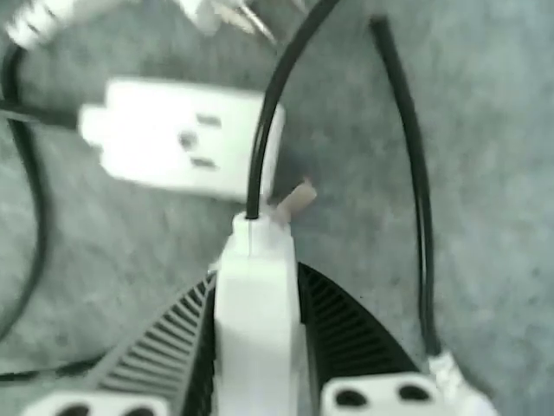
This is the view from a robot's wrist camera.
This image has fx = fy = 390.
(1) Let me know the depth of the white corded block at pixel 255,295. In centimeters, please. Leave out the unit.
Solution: 10.3
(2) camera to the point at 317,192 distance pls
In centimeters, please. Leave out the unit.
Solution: 13.7
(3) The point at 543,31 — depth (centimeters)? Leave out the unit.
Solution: 13.5
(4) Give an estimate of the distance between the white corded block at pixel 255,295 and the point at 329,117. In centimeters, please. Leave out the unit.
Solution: 6.6
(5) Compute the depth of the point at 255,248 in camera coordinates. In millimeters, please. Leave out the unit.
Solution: 106
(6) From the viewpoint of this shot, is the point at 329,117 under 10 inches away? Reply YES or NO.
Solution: YES
